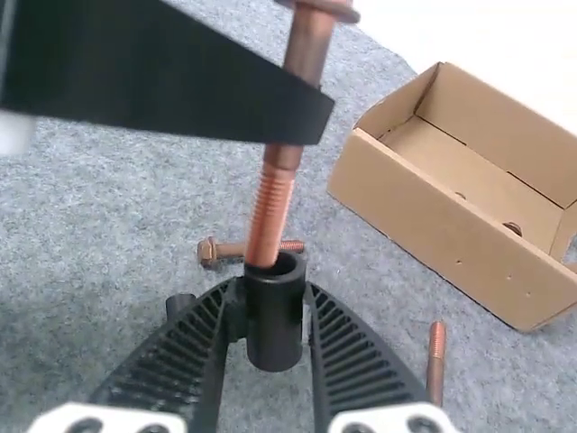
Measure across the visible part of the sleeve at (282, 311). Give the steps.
True span ≈ 1.7 cm
Edges: (247, 311), (302, 311)
Span in the image = 302 - 247 = 55 px
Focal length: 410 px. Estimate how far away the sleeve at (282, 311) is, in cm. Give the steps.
Depth = focal length · true span / span in the image = 410 · 1.7 / 55 = 12.7 cm
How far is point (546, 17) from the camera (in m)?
0.404
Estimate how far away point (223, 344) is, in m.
0.107
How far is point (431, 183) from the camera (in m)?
0.280
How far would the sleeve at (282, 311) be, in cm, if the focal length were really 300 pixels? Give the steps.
Depth = focal length · true span / span in the image = 300 · 1.7 / 55 = 9.3 cm
